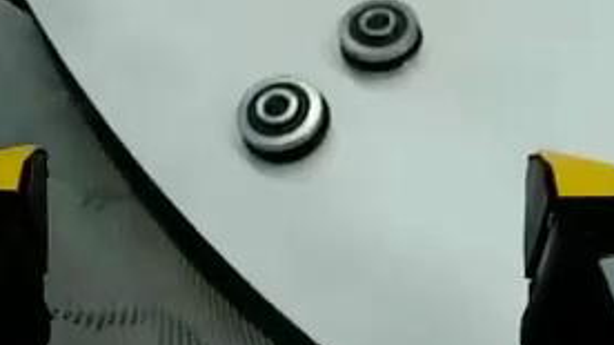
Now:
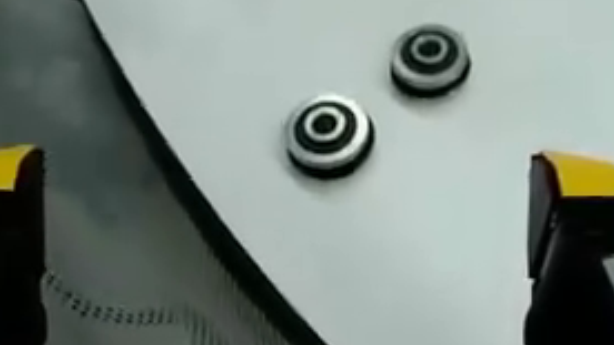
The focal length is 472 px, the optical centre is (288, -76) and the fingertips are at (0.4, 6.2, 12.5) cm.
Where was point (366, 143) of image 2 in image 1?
[320, 122]
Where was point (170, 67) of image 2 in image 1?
[116, 64]
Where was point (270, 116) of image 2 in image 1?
[221, 101]
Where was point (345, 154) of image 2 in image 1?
[300, 135]
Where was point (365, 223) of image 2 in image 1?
[327, 204]
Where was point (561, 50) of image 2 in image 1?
[515, 17]
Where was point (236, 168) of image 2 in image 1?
[189, 155]
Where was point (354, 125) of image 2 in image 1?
[307, 105]
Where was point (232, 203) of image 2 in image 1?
[187, 192]
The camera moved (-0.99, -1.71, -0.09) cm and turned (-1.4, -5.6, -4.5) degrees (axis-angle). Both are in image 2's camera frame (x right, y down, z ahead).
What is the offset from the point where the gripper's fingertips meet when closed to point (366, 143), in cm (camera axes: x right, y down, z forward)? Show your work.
Same point in image 1: (320, 122)
Lens distortion: too large to triangulate
Estimated depth ≈ 20.6 cm
Right of the camera ≈ 3.7 cm
Down from the camera ≈ 10.5 cm
From the fingertips = (right, down, depth) - fingertips = (3.7, 10.5, 20.6) - (0.4, 6.2, 12.5) = (3.3, 4.3, 8.1) cm
Would closing now pinch that exact spot? no
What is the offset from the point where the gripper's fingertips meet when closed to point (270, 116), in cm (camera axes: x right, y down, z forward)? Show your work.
Same point in image 1: (221, 101)
Lens distortion: too large to triangulate
Estimated depth ≈ 24.4 cm
Right of the camera ≈ -1.0 cm
Down from the camera ≈ 10.6 cm
From the fingertips = (right, down, depth) - fingertips = (-1.0, 10.6, 24.4) - (0.4, 6.2, 12.5) = (-1.4, 4.4, 11.9) cm
Would closing now pinch that exact spot? no
